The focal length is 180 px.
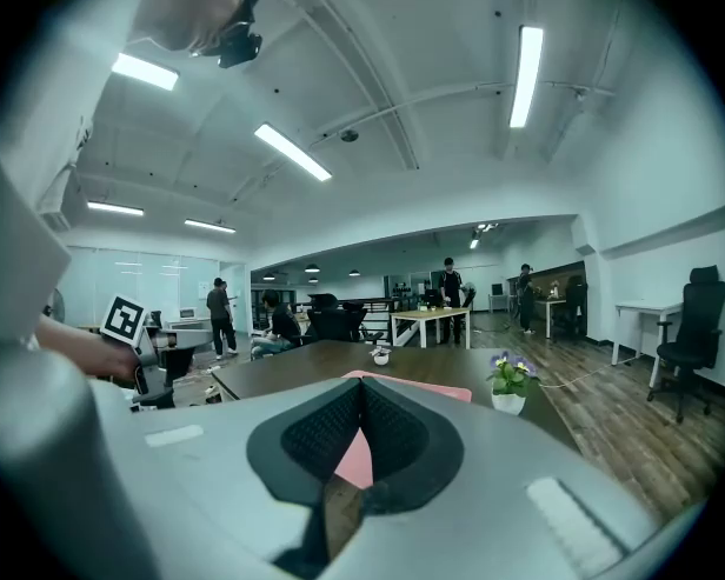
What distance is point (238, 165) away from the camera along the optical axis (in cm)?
263.7

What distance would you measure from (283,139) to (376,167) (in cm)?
202.5

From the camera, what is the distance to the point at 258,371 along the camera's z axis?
68.1cm

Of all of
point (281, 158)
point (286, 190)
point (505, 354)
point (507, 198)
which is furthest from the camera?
point (286, 190)

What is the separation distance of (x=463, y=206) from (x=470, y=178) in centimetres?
55.6

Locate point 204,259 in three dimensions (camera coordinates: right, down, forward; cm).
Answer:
(-437.7, -84.2, 386.3)

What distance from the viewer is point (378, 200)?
126.15 inches

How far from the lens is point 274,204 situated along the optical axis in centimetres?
415.9

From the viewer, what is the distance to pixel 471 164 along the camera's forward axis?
7.809 feet

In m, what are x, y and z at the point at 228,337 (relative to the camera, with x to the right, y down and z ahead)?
(-2.951, 1.046, 3.281)

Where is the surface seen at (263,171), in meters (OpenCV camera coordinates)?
(-2.072, -2.479, 2.967)

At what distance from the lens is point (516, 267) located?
413.7cm

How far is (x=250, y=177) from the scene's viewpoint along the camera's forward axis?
120.62 inches

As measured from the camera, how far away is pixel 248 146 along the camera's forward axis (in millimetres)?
2261

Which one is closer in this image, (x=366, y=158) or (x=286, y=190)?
(x=366, y=158)

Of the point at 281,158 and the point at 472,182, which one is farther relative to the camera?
the point at 281,158

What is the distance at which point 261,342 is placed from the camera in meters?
1.824

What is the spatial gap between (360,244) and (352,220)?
52.7 cm

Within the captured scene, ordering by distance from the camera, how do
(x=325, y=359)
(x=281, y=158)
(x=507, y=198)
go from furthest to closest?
1. (x=281, y=158)
2. (x=507, y=198)
3. (x=325, y=359)

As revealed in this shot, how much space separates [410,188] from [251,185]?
3503 mm

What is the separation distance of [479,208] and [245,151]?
4204 millimetres

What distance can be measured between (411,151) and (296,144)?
73.16 inches

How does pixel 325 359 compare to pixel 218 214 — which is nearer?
pixel 325 359
